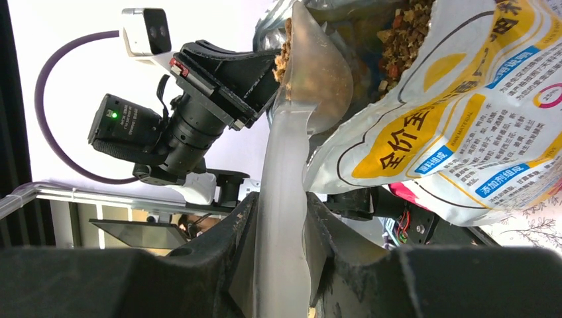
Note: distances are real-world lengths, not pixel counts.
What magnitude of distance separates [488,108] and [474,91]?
17 millimetres

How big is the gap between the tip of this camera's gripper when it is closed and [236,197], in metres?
0.46

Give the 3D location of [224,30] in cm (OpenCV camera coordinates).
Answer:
(-14.4, -32.0, 69.1)

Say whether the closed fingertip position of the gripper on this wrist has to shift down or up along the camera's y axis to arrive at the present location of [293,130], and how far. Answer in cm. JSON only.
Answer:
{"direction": "up", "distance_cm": 3.5}

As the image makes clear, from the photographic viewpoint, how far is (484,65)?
0.15m

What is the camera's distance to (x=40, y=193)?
2.522ft

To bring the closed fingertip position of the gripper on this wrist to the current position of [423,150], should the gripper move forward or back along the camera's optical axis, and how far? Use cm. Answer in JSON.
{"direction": "forward", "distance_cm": 5.4}

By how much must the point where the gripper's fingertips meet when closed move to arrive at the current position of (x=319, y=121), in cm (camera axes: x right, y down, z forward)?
(2.1, -4.2, 1.6)

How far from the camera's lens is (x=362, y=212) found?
490 millimetres

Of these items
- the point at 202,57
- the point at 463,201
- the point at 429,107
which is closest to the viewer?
the point at 429,107

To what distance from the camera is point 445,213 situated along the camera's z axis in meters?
0.24

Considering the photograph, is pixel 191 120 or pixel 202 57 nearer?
pixel 202 57

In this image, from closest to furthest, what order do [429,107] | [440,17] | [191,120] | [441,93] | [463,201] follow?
1. [440,17]
2. [441,93]
3. [429,107]
4. [463,201]
5. [191,120]

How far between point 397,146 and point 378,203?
32.9 cm

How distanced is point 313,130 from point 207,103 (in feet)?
0.52

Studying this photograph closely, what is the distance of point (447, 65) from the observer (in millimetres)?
136

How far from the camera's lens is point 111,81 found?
27.69 inches

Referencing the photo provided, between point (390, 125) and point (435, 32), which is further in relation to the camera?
point (390, 125)

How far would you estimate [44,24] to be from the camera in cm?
65.4

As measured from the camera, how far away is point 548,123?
183 millimetres

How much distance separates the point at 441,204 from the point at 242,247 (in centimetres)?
21.5

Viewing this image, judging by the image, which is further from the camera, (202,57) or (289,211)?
(202,57)

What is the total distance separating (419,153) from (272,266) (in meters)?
0.14

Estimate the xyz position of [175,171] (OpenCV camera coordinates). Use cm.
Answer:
(-13.2, 1.2, 34.8)

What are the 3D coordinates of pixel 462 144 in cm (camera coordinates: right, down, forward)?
(12.3, -1.3, 19.6)

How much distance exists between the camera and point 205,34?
692 millimetres
